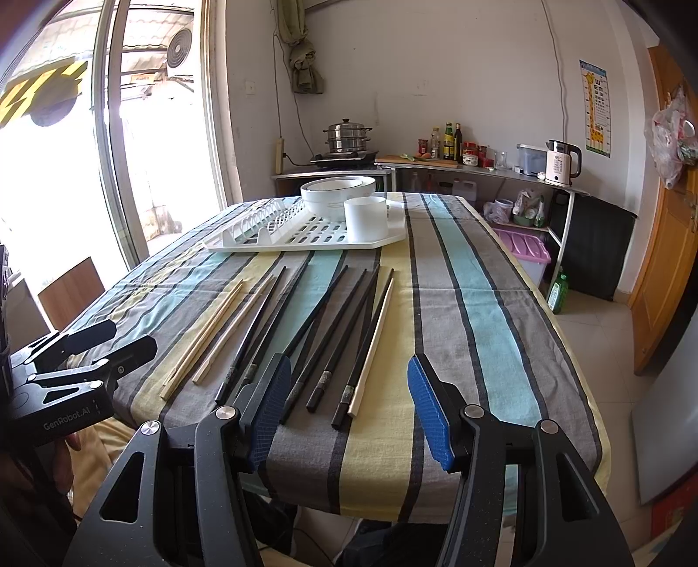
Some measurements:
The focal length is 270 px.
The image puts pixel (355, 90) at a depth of 56.3 in.
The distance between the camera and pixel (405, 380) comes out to 8.0 in.
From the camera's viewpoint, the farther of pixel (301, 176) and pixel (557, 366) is pixel (301, 176).
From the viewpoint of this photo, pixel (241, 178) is 50.6 in away.
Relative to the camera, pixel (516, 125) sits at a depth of 46.2 in.
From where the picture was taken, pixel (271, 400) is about 3.5 in away.
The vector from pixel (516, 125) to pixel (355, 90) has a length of 42.3 in.
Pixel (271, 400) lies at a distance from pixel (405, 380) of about 5.5 in.
